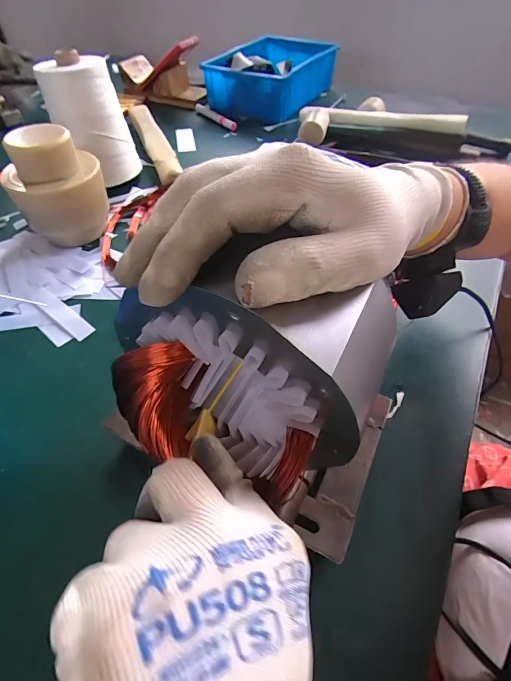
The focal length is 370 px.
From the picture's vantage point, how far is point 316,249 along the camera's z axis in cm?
14.1

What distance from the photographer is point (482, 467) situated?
0.42 metres

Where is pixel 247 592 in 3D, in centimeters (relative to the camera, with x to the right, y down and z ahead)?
(-0.3, 8.1, 11.8)

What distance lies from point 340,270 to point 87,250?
1.463 ft

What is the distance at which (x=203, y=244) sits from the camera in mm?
139

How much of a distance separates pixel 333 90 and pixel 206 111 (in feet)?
1.19

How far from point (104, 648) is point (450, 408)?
0.33 metres

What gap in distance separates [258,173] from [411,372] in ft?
0.94

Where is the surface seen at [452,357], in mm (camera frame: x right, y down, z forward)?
(204, 17, 381)

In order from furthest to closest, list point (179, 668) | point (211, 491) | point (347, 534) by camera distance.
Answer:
point (347, 534) → point (211, 491) → point (179, 668)

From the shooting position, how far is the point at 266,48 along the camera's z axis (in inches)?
37.13

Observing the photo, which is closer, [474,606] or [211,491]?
[211,491]

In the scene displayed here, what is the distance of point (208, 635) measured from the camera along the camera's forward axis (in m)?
0.11

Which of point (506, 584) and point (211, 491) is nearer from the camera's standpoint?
point (211, 491)

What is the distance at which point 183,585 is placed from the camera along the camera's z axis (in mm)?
112

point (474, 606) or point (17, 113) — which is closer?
point (474, 606)

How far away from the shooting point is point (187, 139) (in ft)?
2.42

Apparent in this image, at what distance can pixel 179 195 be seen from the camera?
15.5cm

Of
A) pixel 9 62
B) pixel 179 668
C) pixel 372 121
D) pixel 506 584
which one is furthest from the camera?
pixel 9 62

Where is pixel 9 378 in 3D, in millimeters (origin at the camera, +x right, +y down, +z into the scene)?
(-241, 37, 361)

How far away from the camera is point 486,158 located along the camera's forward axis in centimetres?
67.5

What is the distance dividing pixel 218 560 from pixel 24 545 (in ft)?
0.72

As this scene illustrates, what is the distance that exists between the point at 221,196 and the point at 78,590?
0.14 m
